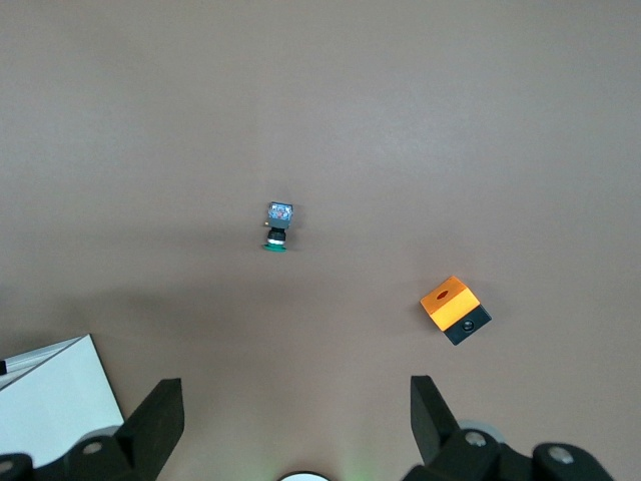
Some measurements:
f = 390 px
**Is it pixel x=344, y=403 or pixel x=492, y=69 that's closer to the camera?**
Pixel x=492, y=69.

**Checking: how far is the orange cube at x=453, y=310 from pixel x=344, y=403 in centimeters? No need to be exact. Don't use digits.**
Twenty-seven centimetres.

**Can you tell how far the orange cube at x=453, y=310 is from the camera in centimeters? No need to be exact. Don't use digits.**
Fifty-nine centimetres.

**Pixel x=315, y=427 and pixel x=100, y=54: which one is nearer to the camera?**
Pixel x=100, y=54.

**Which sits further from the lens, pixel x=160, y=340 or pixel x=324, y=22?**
Pixel x=160, y=340.

